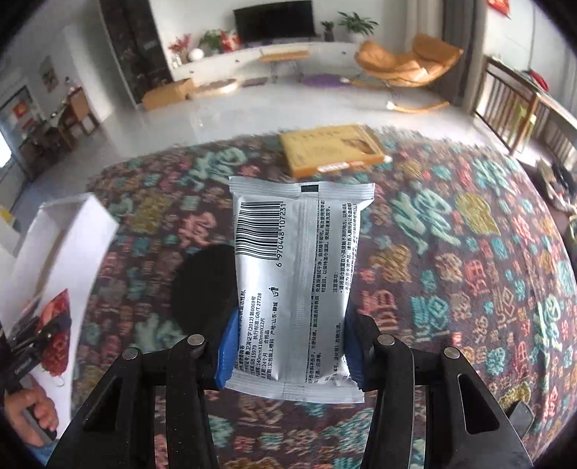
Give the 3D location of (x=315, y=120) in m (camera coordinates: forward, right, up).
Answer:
(1.525, 0.196, 0.825)

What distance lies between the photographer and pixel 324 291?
10.4 centimetres

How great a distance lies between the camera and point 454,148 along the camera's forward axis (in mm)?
438

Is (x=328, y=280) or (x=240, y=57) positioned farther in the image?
(x=240, y=57)

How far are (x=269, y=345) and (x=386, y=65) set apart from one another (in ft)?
6.597

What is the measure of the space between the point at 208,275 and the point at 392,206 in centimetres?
30.2

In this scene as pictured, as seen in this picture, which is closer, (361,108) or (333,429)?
(333,429)

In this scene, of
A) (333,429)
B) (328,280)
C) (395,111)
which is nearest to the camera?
(328,280)

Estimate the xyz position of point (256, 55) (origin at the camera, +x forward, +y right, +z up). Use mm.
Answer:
(1965, -357, 1965)

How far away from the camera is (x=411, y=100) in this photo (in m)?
1.654

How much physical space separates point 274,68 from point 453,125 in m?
1.912

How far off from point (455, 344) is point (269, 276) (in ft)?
0.882

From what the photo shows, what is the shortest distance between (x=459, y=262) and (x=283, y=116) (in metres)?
1.666

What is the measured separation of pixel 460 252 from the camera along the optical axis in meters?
0.285

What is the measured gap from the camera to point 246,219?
0.370 feet

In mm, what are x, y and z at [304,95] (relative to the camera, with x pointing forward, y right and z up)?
(1811, 140, 1245)

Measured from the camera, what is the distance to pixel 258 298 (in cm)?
10.5

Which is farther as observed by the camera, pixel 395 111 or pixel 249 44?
pixel 249 44

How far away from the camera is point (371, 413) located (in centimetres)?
18.7

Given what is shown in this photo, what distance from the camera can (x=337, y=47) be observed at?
1.808 m

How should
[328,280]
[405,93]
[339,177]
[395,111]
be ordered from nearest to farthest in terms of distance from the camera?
[328,280] → [339,177] → [395,111] → [405,93]

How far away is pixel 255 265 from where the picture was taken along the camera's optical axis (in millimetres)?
108

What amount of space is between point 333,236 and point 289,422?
223 mm
